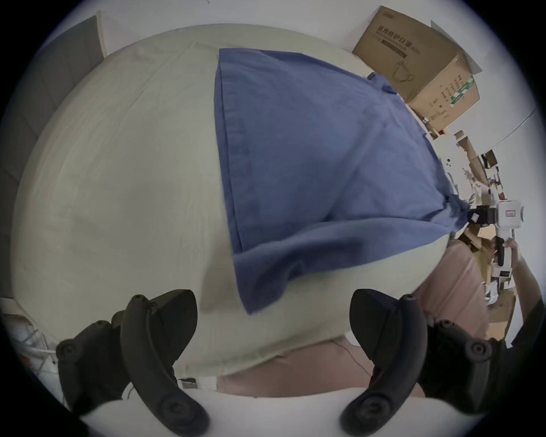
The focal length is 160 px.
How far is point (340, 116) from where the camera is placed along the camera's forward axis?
0.661 feet

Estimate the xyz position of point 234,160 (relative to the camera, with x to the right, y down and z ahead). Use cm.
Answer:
(-3.6, -5.5, 14.1)

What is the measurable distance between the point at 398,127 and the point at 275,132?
1.141 ft

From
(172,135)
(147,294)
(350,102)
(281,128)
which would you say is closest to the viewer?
(147,294)

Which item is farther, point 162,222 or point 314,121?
point 314,121

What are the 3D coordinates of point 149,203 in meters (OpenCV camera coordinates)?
(-0.105, -0.013, 0.111)

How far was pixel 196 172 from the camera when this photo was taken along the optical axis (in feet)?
0.421

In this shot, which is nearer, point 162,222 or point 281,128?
point 162,222

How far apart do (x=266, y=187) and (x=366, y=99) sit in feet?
1.161

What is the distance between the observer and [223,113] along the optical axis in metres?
0.152

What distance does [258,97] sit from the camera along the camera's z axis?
6.72 inches

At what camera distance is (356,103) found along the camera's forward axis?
236 mm

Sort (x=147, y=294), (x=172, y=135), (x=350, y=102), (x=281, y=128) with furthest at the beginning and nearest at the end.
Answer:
1. (x=350, y=102)
2. (x=281, y=128)
3. (x=172, y=135)
4. (x=147, y=294)

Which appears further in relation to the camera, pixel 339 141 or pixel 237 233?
pixel 339 141

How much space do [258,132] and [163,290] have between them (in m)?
0.173

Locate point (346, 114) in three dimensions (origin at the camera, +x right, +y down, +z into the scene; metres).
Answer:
(0.117, -0.169, 0.208)

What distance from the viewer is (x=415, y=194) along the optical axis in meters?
0.201

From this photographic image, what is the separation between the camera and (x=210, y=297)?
0.111 metres

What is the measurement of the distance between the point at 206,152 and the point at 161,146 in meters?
0.051

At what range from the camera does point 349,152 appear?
181mm

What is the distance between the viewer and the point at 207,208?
0.123m

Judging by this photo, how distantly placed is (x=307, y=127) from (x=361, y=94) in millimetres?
257

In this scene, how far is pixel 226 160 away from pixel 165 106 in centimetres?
12.4
